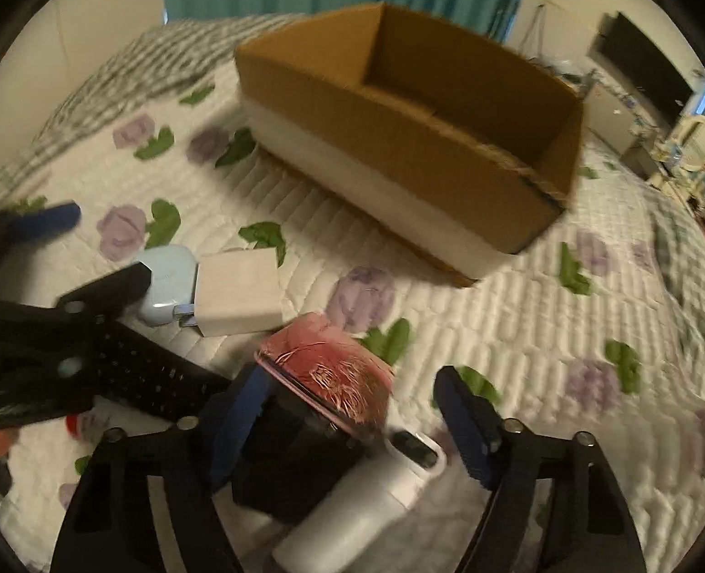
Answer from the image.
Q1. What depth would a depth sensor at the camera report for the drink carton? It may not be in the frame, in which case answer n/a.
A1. n/a

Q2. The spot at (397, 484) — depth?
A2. roughly 0.107 m

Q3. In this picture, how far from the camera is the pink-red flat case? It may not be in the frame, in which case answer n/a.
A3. roughly 0.125 m

